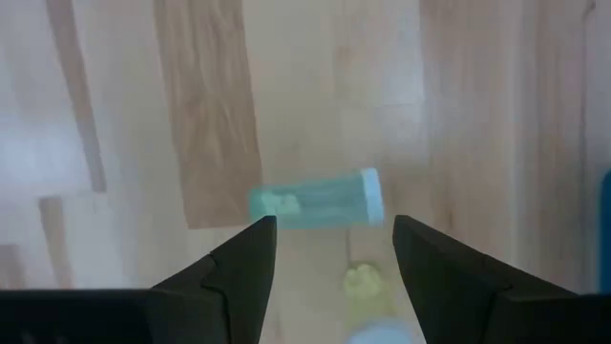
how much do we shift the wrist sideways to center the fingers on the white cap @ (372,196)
0.024 m right
